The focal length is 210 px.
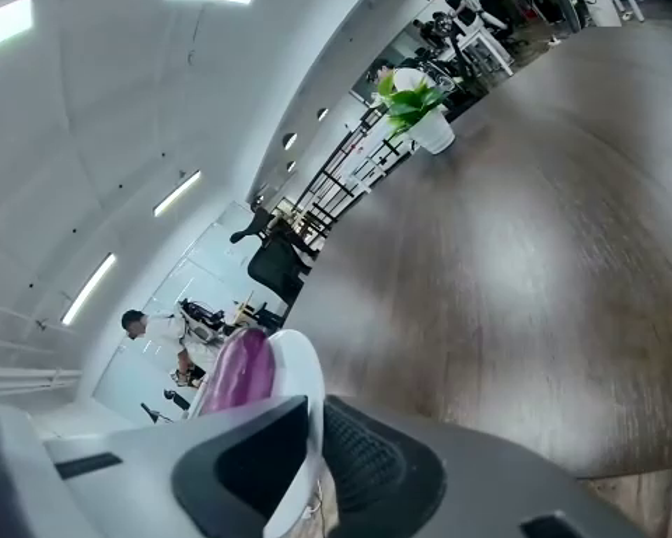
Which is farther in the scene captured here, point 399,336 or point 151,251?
point 151,251

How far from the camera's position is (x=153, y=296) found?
3369 millimetres

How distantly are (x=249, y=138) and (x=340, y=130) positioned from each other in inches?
107.71

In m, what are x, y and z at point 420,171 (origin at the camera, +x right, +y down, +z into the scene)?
(0.228, -0.264, 0.540)

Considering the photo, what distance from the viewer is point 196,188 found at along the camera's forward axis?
445.5cm

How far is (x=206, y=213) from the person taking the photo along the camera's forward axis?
4554mm

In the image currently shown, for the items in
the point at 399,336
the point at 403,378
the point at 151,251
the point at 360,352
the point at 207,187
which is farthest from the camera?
the point at 207,187

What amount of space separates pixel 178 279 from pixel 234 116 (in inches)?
140.68

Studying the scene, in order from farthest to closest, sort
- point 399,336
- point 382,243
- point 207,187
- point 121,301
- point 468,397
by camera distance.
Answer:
point 207,187 > point 121,301 > point 382,243 > point 399,336 > point 468,397

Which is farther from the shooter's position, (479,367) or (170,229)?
(170,229)

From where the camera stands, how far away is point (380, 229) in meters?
0.530

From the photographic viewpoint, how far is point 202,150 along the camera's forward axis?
13.573 feet

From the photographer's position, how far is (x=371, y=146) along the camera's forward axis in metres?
2.600

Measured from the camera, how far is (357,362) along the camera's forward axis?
0.285 metres

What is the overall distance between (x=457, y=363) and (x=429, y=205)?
318 millimetres

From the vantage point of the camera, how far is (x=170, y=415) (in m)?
2.709

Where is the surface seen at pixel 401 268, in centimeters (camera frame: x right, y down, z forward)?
(10.9, -0.2, 35.0)

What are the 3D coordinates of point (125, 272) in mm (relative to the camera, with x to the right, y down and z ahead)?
(-4185, -66, 3094)

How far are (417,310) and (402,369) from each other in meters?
0.078

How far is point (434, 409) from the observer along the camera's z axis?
0.515ft

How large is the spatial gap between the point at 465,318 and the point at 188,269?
4.981m

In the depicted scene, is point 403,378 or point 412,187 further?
point 412,187

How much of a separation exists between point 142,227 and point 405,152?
530.8 cm
